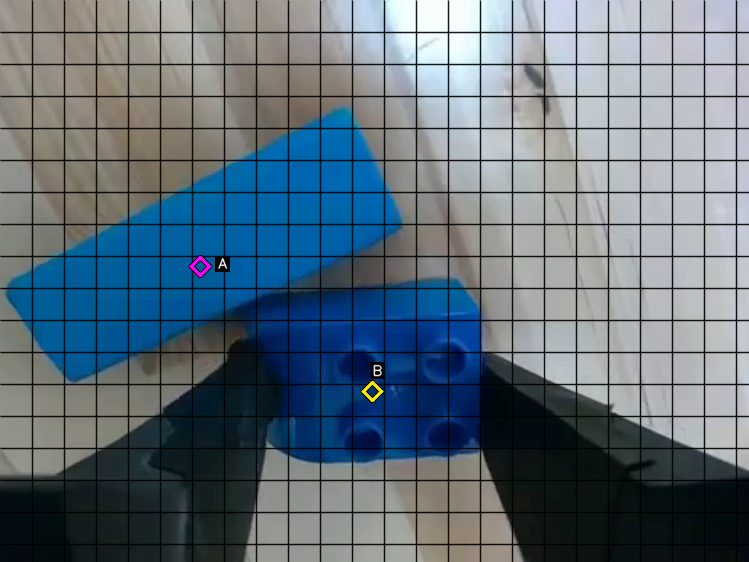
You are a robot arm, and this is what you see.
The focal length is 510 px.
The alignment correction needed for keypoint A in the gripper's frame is 1.3 inches left and 1.1 inches up.
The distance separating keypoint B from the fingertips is 0.7 inches.
